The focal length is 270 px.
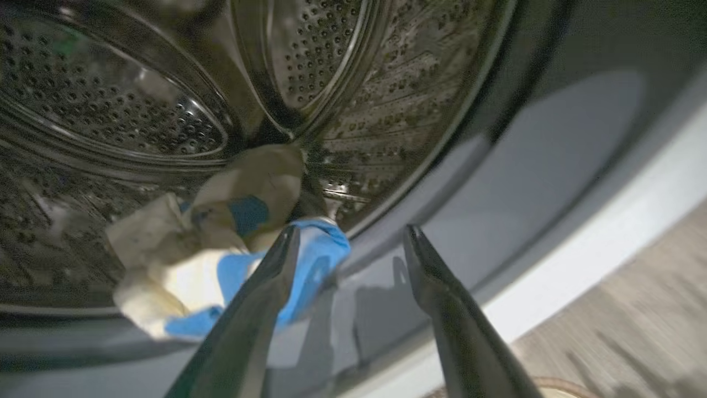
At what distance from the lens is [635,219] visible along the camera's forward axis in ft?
0.385

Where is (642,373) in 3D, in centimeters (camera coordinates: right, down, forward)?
(43.9, 27.1, 37.1)

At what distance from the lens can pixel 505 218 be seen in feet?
0.442

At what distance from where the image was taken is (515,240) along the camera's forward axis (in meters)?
0.129

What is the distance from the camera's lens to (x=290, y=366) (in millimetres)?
159

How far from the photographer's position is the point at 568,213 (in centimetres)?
11.2

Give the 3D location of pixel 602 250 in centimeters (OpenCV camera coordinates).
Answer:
(13.1, 2.9, 13.5)

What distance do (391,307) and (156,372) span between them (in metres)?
0.136

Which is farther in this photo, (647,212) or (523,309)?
(523,309)

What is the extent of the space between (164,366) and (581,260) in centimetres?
23.5

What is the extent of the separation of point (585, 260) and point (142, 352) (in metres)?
0.250

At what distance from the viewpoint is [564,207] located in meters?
0.113

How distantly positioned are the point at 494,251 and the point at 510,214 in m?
0.021

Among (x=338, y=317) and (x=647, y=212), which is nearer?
(x=647, y=212)

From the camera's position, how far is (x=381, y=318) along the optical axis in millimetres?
158

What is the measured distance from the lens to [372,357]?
15.8cm

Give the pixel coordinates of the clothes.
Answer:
(166, 276)
